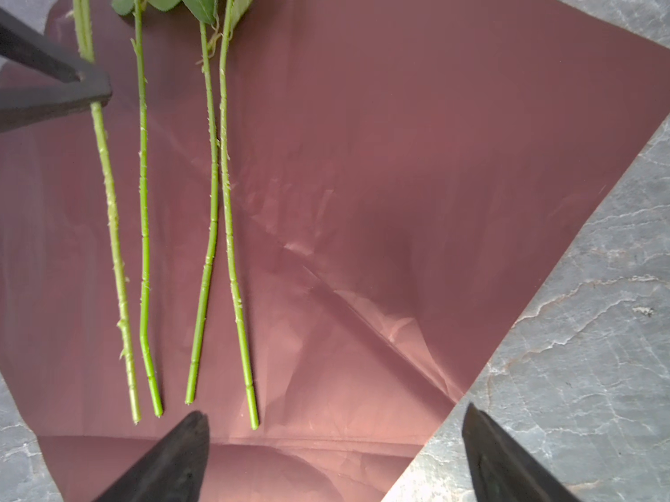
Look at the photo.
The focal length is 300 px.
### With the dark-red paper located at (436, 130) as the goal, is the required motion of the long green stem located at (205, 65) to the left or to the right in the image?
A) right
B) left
A)

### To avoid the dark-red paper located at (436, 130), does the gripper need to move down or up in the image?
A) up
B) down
B)

